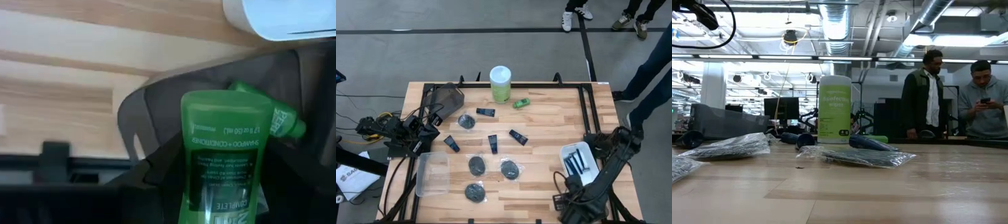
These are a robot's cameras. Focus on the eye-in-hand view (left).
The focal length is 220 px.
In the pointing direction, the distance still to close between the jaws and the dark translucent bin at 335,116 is 5.2 inches.
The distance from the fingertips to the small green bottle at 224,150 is 1.2 inches.
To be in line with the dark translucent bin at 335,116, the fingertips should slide 5.6 inches right.
